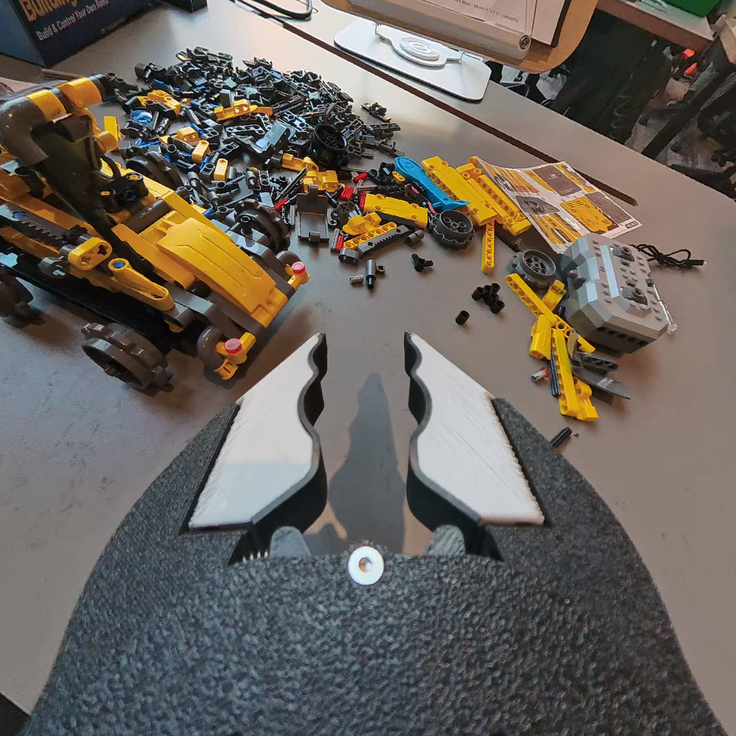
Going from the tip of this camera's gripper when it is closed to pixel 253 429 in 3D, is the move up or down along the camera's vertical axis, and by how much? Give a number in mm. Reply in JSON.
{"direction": "down", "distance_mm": 31}

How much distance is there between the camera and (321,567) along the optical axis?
5.1 centimetres

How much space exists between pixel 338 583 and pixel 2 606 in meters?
0.157

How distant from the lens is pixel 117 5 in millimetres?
322

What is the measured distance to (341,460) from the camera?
16.6 cm

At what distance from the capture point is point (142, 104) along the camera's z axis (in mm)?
272

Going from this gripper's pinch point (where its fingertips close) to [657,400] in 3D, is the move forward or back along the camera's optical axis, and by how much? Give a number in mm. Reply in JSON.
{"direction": "forward", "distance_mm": 80}

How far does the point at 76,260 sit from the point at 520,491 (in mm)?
170

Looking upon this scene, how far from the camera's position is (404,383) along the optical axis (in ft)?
0.645

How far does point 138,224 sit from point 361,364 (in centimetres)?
13.4

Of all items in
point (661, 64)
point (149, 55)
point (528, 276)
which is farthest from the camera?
point (661, 64)

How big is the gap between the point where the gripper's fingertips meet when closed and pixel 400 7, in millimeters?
418

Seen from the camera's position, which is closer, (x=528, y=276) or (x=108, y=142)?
(x=108, y=142)

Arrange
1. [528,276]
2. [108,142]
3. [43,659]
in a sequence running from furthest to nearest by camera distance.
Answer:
[528,276] → [108,142] → [43,659]

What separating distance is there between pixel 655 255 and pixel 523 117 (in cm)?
28.5

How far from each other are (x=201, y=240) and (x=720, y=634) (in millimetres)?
336

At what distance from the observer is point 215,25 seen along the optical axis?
1.256 feet

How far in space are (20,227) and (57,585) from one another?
0.150m

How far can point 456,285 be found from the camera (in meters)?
0.249

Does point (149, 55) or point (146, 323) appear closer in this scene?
point (146, 323)

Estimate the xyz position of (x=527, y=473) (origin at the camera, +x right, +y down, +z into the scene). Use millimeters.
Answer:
(37, 25, 72)

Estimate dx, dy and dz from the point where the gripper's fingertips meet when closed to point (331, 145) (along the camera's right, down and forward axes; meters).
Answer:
(-0.032, -0.179, 0.115)

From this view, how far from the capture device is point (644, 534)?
0.180 meters

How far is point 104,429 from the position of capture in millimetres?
150

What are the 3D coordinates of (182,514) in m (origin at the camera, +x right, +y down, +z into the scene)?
(-0.038, 0.030, 0.063)

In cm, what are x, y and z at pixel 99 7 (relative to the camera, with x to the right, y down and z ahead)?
(-26.4, -35.5, 30.4)

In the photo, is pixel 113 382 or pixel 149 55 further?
pixel 149 55
